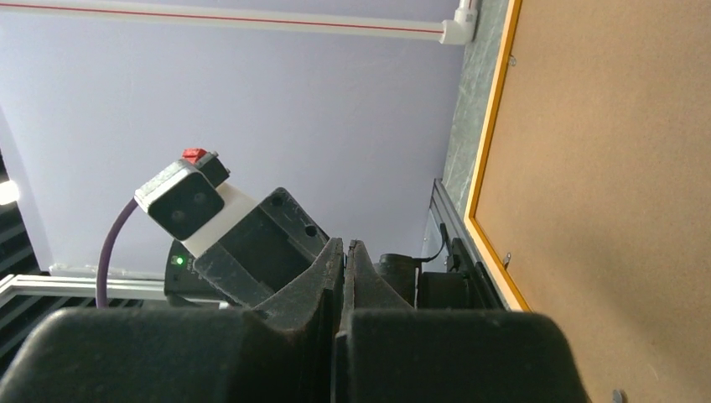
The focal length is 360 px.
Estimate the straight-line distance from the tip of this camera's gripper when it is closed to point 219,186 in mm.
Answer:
146

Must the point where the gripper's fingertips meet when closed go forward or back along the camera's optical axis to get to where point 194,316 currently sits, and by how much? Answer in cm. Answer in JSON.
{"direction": "back", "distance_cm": 11.5}

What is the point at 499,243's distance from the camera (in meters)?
0.40

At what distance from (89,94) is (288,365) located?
0.80 metres

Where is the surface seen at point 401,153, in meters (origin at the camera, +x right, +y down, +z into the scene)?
(0.075, -0.089, 0.697)

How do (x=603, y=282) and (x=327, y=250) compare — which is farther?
(x=603, y=282)

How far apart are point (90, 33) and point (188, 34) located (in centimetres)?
16.2

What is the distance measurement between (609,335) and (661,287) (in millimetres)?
53

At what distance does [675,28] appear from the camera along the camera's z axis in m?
0.19

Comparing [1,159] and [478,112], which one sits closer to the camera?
[478,112]

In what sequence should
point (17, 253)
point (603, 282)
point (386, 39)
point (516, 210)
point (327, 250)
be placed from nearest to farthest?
point (327, 250) < point (603, 282) < point (516, 210) < point (386, 39) < point (17, 253)

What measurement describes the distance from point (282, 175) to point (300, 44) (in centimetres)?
24.7

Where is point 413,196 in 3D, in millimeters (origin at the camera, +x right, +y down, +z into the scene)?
(105, -6, 740)

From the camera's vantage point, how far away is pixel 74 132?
2.229 ft

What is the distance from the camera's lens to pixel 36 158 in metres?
0.70

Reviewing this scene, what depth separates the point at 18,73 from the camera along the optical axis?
0.63 meters

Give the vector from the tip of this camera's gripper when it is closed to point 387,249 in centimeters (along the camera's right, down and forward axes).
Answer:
(6.2, 9.1, 65.1)

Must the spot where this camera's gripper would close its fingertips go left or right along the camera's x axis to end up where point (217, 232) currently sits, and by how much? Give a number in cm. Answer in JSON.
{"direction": "left", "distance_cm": 9.1}

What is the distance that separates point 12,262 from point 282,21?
840 millimetres

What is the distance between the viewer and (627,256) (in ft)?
0.71

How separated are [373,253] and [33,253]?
2.520 ft

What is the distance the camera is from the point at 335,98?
0.65 meters

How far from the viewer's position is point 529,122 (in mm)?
347

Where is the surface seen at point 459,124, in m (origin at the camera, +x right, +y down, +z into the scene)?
(0.165, -0.127, 0.613)

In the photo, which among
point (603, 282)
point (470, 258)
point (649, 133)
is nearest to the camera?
point (649, 133)

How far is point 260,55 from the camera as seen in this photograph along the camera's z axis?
24.31 inches

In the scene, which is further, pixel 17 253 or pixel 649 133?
pixel 17 253
